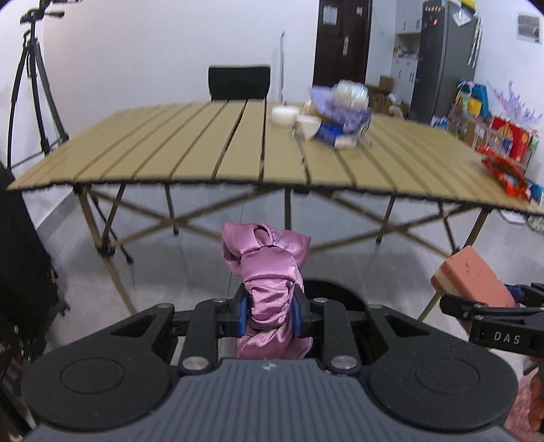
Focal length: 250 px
Input: Under 2.8 m from the camera, the spot at (312, 69)?
Output: Yes
Input: Under 1.8 m from the camera, the spot at (257, 211)?
Output: Yes
Input: Under 0.62 m from the camera, the spot at (486, 180)?
Output: Yes
Input: Under 0.3 m from the camera, the spot at (414, 315)?
Output: No
Input: Under 3 m from the camera, the spot at (197, 41)?
Output: Yes
Input: Under 5 m from the camera, the spot at (324, 12)?
Output: Yes
